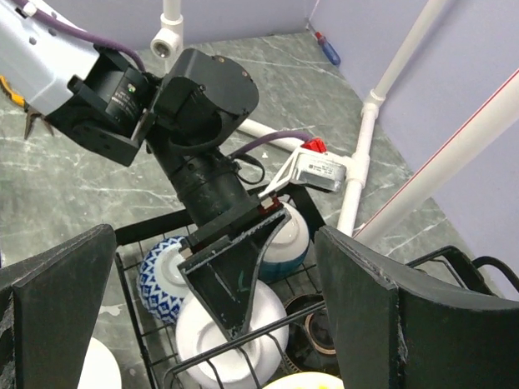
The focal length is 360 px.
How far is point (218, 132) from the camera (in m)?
0.287
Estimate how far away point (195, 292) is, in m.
0.295
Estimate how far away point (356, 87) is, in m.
0.795
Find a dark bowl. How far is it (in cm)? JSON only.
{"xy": [309, 356], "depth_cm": 41.4}
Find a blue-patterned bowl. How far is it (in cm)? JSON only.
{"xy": [163, 291], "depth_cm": 43.1}
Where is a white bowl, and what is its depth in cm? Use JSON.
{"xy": [284, 256], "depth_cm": 46.9}
